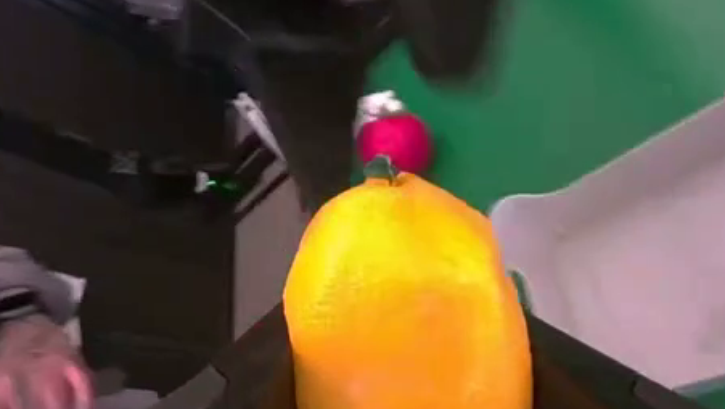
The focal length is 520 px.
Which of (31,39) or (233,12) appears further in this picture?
(31,39)

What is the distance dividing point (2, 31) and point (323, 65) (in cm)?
295.5

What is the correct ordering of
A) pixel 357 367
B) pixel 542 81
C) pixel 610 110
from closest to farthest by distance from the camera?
pixel 357 367 < pixel 610 110 < pixel 542 81

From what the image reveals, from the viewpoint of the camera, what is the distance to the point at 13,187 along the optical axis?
2.131m

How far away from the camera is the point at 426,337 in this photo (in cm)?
8.0

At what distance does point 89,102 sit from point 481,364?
114.22 inches

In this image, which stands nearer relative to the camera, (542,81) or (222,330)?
(542,81)

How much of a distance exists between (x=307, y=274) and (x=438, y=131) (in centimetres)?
45.7

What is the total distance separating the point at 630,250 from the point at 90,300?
2220 millimetres

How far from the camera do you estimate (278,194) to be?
8.406 feet

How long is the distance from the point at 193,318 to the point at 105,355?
42.2cm

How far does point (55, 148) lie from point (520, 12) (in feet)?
1.940

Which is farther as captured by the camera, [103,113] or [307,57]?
[103,113]

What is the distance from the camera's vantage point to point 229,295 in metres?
2.563

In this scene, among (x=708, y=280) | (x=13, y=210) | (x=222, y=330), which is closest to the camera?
(x=708, y=280)

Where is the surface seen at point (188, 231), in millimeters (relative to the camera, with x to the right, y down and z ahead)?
(-863, 135, 2592)

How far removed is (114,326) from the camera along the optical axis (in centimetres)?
212.5

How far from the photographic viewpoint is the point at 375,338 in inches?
3.18

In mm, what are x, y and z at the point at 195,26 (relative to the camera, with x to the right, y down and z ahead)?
(-52, -55, 165)

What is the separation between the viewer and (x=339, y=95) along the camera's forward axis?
0.157 m

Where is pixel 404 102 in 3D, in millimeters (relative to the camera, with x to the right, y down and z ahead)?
(46, -112, 585)

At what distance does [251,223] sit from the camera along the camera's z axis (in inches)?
106.03

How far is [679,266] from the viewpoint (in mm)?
317
